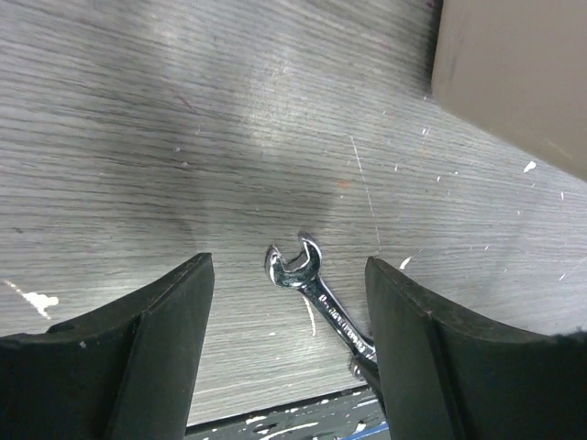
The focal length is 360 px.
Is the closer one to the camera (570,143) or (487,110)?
(570,143)

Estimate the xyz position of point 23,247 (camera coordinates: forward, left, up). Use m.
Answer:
(0.124, 0.094, -0.009)

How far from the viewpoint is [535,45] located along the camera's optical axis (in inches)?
4.25

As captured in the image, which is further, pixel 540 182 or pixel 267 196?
pixel 540 182

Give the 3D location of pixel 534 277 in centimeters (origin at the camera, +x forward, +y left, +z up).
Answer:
(32.3, -21.8, -5.1)

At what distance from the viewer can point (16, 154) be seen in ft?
0.362

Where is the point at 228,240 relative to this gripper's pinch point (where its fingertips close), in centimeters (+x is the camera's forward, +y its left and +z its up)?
(1.1, 2.7, 0.8)

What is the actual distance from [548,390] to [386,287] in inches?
2.70

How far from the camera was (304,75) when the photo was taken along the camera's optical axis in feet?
0.454

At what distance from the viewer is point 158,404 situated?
3.55 inches

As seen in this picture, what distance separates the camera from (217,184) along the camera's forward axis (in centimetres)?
14.5

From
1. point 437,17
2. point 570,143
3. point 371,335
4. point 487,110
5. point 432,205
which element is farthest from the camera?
point 371,335

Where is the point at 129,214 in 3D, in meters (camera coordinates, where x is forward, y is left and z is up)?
(0.135, 0.062, 0.003)

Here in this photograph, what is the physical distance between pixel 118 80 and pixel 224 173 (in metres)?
0.049

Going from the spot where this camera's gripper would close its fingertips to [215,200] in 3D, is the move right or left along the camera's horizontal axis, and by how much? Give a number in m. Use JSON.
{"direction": "left", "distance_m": 0.030}

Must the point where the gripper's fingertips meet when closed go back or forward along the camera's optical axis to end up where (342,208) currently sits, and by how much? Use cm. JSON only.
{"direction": "forward", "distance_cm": 3.1}

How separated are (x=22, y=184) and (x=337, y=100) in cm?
11.8

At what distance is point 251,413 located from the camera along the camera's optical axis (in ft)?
0.770

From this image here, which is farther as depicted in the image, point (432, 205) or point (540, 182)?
point (540, 182)

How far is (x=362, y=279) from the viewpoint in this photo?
215 millimetres

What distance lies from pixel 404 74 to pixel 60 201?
0.479 ft

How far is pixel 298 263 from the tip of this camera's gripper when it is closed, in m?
0.036

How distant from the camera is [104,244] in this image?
13.6 cm

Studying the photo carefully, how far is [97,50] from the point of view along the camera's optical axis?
0.107 meters

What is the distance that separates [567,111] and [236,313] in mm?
156

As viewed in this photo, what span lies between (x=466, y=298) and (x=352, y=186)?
0.172 meters

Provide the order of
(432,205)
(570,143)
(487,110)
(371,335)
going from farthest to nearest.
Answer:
(371,335) → (432,205) → (487,110) → (570,143)
